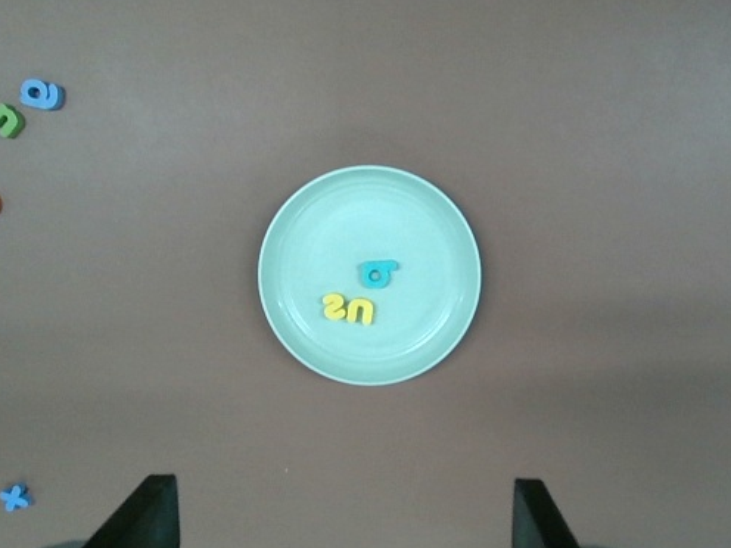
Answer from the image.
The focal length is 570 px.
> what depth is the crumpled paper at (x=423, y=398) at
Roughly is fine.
not in the image
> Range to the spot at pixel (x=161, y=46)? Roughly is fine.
516 millimeters
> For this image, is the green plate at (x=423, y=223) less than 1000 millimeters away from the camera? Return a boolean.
true
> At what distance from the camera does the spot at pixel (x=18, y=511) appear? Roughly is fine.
596 millimeters
